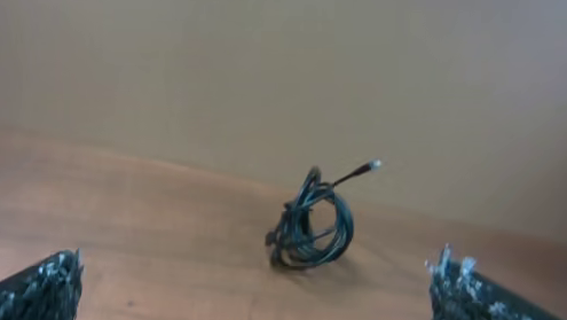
farthest of the point at (9, 196) and the point at (231, 108)	The point at (231, 108)
the point at (445, 193) z distance from camera	74.6 cm
the point at (315, 193) range from camera	50.5 cm
the point at (176, 309) camera range	38.8 cm
the point at (319, 256) distance to camera	47.7 cm
the point at (494, 262) z distance from camera	67.6 cm
Euclidean distance the point at (319, 256) to the point at (231, 108)	29.3 cm
